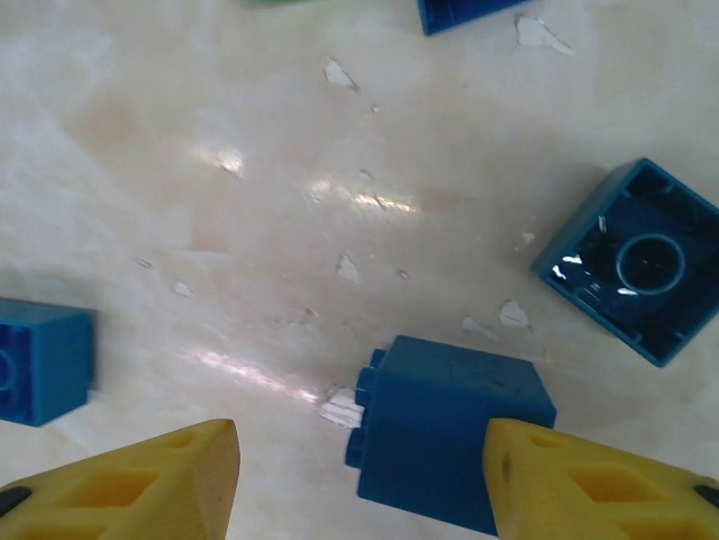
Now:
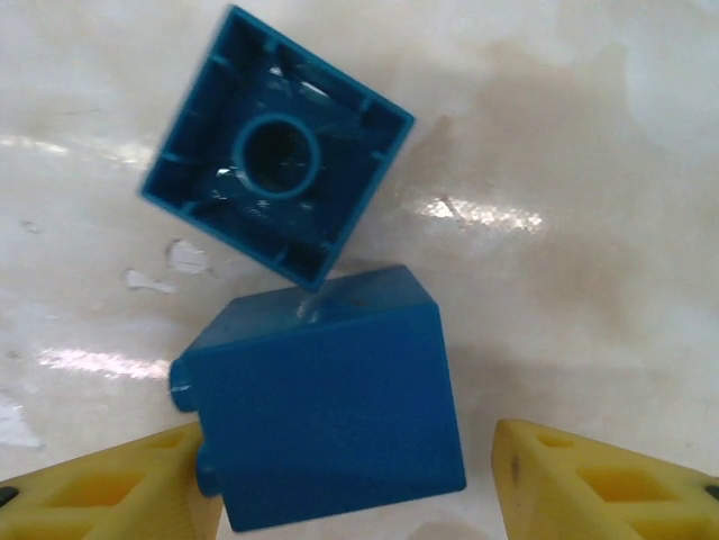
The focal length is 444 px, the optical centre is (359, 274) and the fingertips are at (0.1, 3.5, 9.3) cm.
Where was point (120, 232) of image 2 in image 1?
[468, 287]
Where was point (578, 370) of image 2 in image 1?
out of view
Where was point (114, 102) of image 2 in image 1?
[486, 196]
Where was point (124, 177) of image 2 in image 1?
[481, 248]
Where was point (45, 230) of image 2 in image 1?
[413, 279]
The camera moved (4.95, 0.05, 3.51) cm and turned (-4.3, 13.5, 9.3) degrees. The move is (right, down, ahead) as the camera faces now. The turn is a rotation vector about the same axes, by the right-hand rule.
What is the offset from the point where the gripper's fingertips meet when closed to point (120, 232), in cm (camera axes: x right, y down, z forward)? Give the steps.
Same point in image 1: (468, 287)
Lens distortion: small
Without the rotation = (468, 287) rotated by (4.3, -13.5, -9.3) degrees = (360, 245)
Disparity in x = 360 - 120 = 240 px
Pixels from centre = 360 - 359 = 1 px
Depth = (focal length · move right - pixels from centre · move ahead) / disparity = (444 · 4.95 - 1 · 3.51) / 240 = (2197.8 - 3.51) / 240 = 2194.29 / 240 = 9.1 cm
Right of the camera = (x - centre x) · depth / focal length = (120 - 359) · 9.1 / 444 = -4.9 cm
Down from the camera = (y - centre y) · depth / focal length = (232 - 274) · 9.1 / 444 = -0.9 cm
Offset = (right, down, depth) - fingertips = (-4.9, -0.9, 9.1) - (0.1, 3.5, 9.3) = (-5.0, -4.4, -0.2) cm
Is that point where the fingertips would close? no
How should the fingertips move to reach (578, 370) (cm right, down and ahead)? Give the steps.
Same point in image 1: out of view, so can't triangulate
Depth by eye ≈ 10.0 cm
Right of the camera = (x - centre x) · depth / focal length = (578 - 359) · 10.0 / 444 = 4.9 cm
Down from the camera = (y - centre y) · depth / focal length = (370 - 274) · 10.0 / 444 = 2.2 cm
Offset = (right, down, depth) - fingertips = (4.9, 2.2, 10.0) - (0.1, 3.5, 9.3) = (4.8, -1.3, 0.7) cm
Is that point where the fingertips would close? maybe
